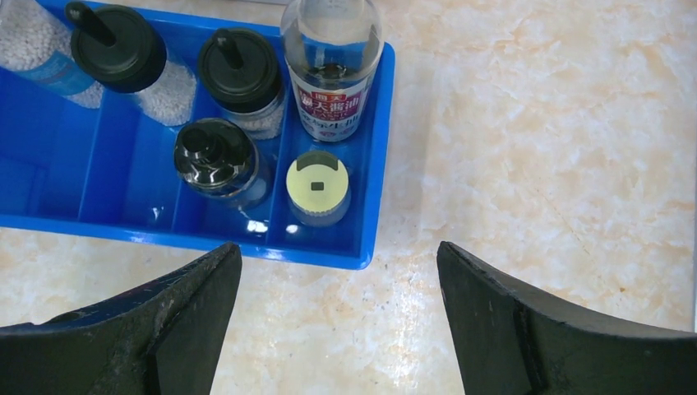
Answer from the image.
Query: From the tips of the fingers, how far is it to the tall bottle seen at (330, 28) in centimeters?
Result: ~12.3 centimeters
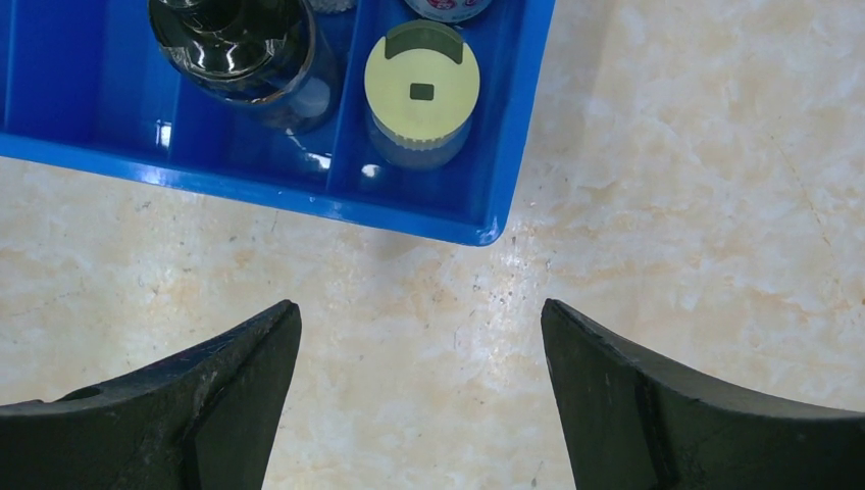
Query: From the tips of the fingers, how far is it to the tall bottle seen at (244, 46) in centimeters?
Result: ~12.0 centimeters
